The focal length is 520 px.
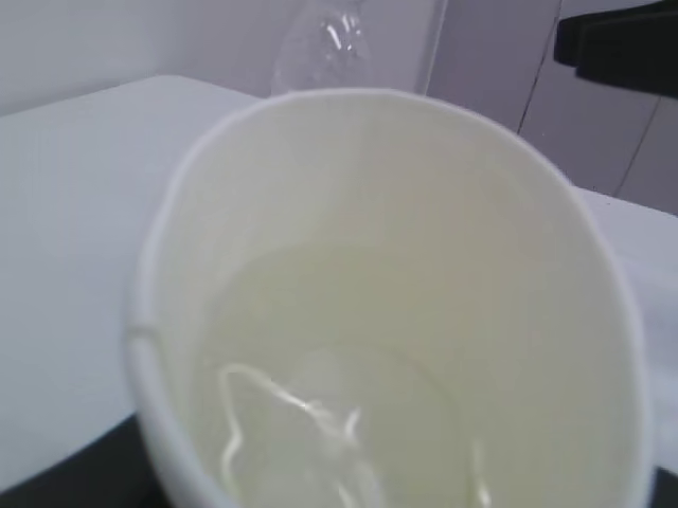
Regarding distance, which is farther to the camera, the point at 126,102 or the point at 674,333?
the point at 126,102

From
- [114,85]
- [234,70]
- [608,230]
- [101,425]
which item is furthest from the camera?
[234,70]

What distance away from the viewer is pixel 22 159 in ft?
1.223

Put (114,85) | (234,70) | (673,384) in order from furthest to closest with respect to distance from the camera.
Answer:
1. (234,70)
2. (114,85)
3. (673,384)

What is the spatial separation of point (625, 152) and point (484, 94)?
26.66 inches

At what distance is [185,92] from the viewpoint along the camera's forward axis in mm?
547

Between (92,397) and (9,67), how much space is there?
0.327m

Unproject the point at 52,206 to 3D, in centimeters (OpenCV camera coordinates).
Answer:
(-17.8, -1.9, 32.7)

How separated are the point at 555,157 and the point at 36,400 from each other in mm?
2477

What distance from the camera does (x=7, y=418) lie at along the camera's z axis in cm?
19.9

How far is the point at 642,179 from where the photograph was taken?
7.325ft

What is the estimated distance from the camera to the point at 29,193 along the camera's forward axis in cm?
33.7

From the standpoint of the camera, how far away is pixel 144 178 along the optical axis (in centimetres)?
37.7

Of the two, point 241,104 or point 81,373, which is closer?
point 81,373

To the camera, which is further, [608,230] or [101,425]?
[608,230]

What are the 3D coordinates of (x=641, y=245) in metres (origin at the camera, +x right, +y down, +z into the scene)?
(0.232, 0.006, 0.403)

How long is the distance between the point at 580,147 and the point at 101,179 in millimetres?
2332

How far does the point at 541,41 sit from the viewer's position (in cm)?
235.8

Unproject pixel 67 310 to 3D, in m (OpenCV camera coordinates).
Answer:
(-0.130, 0.035, 0.252)

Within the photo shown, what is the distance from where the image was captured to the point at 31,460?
0.186 meters

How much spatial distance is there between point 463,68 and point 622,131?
0.763m

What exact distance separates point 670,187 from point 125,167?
7.773ft

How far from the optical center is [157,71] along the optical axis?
22.17 inches
